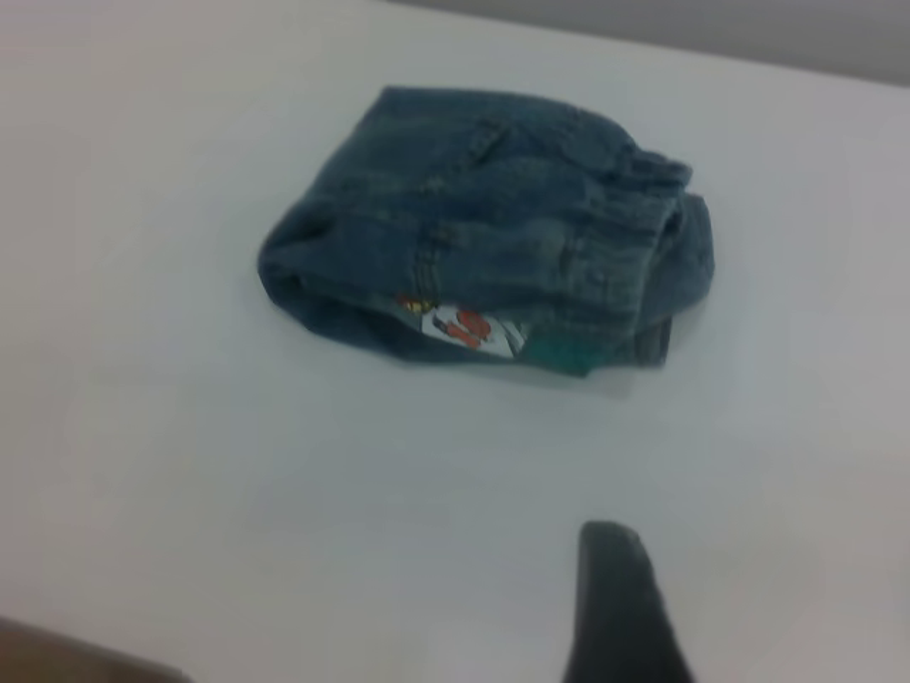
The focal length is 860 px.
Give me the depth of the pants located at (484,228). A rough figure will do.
Close to 49 cm.

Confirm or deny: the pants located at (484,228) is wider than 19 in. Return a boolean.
False

